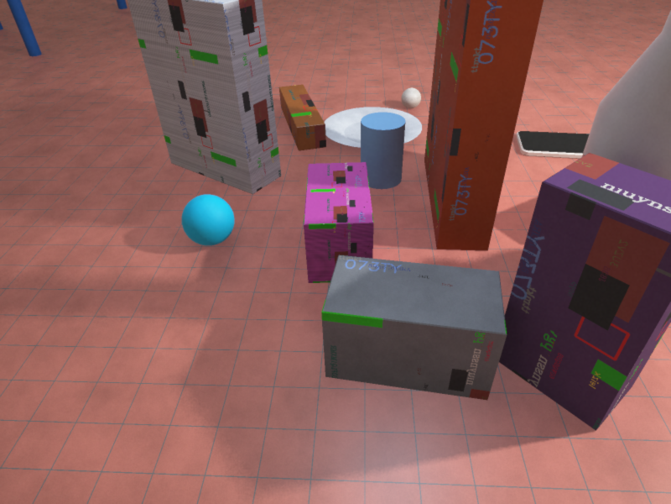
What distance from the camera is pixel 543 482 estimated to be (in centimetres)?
31.6

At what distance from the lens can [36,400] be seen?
0.377 metres

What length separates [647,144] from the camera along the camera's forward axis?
0.313 meters

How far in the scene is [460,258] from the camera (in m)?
0.503

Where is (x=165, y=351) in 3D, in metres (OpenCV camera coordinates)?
(-0.149, 0.087, 0.413)

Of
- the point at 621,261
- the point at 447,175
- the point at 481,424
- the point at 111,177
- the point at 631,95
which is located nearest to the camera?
the point at 621,261

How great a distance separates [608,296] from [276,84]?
0.808 m

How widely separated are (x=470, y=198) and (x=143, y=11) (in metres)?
0.435

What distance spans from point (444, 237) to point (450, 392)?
18.7 cm

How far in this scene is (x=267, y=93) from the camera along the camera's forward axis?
0.574 meters

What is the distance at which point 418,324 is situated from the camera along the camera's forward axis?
0.329 m

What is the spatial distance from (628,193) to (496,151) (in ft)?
0.568

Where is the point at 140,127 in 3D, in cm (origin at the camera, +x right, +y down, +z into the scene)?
(-33.2, -21.2, 80.0)

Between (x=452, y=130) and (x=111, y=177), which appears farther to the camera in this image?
(x=111, y=177)

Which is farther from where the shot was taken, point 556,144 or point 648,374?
point 556,144

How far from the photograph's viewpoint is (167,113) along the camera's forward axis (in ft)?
2.074

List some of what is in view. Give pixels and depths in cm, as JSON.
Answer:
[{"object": "cylinder", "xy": [382, 148], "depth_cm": 58.3}, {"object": "box", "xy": [591, 286], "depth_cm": 29.6}]

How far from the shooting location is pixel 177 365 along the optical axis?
40.1cm
